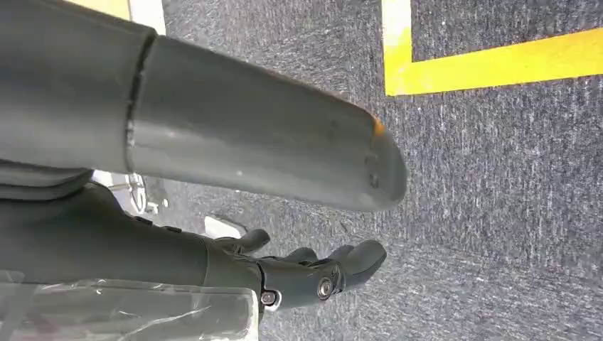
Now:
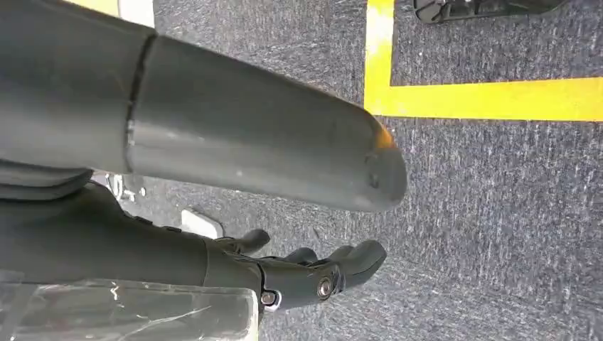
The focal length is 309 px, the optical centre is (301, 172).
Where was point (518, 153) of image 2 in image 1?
[566, 116]
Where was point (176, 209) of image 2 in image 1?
[199, 216]
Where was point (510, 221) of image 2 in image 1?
[562, 192]
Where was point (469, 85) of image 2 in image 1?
[501, 48]
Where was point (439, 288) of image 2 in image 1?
[485, 275]
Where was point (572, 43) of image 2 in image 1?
out of view
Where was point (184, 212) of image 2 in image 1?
[207, 218]
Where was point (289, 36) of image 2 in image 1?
[300, 26]
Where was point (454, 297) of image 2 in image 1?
[502, 283]
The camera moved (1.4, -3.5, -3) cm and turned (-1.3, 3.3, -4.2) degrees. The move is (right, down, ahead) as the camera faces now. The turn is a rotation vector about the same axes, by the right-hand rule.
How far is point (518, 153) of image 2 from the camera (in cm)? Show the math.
Same point in image 1: (566, 116)
Lens distortion: small
Corrected for the turn = (566, 116) rotated by (1.3, -3.3, 4.2) degrees = (541, 130)
Disparity in x = 541 - 518 = 23 px
Pixels from centre = 541 - 301 = 240 px
Depth = (focal length * move right - pixels from centre * move ahead) / disparity = (309 * 1.4 - 240 * (-3)) / 23 = (432.6 - (-720)) / 23 = 1152.6 / 23 = 50.1 cm
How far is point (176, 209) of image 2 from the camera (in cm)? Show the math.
Same point in image 1: (199, 216)
Lens distortion: small
Corrected for the turn = (199, 216) rotated by (1.3, -3.3, 4.2) degrees = (176, 201)
Disparity in y = 201 - 209 = -8 px, too small to triangulate
Depth by eye ~ 141.8 cm
